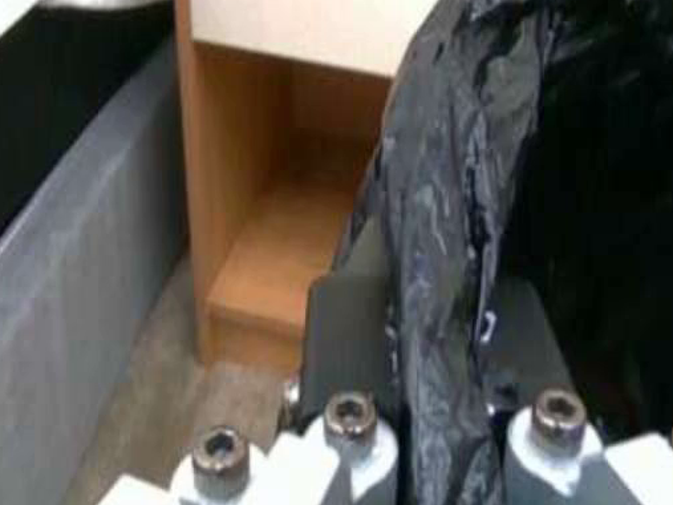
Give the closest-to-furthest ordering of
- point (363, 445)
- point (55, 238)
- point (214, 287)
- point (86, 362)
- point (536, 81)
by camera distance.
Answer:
point (363, 445), point (536, 81), point (55, 238), point (86, 362), point (214, 287)

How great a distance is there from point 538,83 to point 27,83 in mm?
479

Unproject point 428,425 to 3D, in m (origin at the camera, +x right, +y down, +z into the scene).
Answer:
(0.013, 0.019, 0.094)

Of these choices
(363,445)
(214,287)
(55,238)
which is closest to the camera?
(363,445)

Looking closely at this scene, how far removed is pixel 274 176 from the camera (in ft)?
2.621

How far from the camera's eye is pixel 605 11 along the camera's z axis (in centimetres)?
14.4

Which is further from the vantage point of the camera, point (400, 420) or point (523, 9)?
point (523, 9)

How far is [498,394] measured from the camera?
0.101 m

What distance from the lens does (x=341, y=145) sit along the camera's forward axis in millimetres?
853

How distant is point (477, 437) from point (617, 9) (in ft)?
0.293

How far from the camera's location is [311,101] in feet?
2.847

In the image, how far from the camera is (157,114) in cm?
67.3

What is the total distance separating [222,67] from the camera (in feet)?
1.960

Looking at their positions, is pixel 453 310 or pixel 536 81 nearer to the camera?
pixel 453 310

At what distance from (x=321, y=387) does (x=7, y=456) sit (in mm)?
442

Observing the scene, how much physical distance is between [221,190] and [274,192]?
140mm

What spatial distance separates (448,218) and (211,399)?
584 mm

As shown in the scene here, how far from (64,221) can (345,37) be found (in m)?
0.253

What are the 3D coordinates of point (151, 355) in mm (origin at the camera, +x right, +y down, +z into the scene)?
(-197, 82, 692)

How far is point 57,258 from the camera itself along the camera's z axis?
506 mm

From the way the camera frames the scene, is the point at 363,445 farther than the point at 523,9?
No

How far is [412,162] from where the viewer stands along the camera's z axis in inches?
4.41

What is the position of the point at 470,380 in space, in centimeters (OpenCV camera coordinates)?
(2.0, 1.5, 9.8)
